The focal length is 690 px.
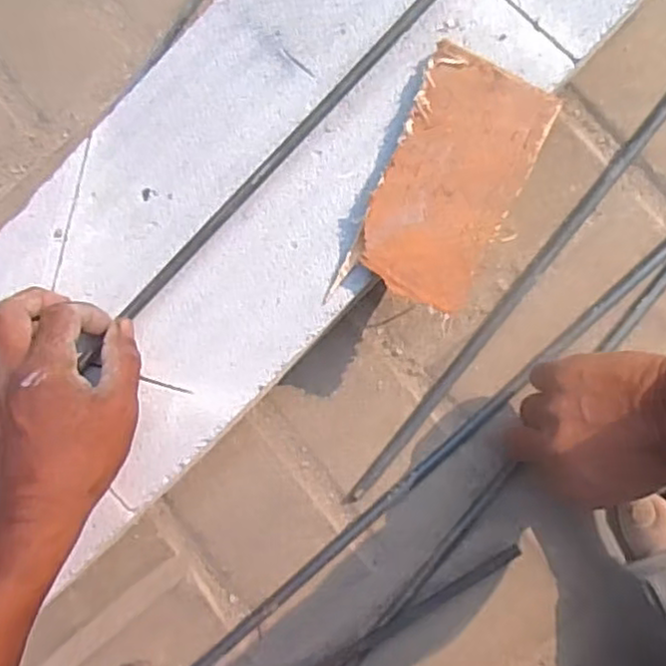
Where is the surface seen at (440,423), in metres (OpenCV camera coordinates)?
(0.078, 0.065, 0.513)

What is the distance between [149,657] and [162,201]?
34.2 cm

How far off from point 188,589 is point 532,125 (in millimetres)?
413

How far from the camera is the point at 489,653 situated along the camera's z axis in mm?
513

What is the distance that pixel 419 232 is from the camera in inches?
16.69

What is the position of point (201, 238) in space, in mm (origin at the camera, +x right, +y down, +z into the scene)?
(-84, -61, 436)

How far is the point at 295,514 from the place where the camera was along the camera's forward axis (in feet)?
1.729

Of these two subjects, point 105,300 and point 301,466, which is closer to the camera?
point 105,300

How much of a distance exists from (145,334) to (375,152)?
0.191 metres

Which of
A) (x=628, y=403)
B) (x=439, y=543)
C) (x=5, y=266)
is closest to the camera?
(x=628, y=403)

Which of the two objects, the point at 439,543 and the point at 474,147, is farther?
the point at 439,543

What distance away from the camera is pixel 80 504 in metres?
0.380

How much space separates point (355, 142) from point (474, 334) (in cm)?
17.0

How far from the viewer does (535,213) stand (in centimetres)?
50.1

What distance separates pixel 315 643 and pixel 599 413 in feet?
0.888

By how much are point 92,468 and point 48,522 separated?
0.035 metres

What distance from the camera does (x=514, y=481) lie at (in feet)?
1.660

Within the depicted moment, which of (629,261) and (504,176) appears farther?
(629,261)

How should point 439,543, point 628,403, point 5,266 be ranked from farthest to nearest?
point 439,543
point 5,266
point 628,403

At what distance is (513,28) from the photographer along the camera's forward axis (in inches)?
16.61

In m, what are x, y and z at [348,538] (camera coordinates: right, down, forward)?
(0.011, 0.150, 0.522)

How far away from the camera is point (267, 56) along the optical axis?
436mm

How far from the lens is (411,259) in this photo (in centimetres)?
42.6
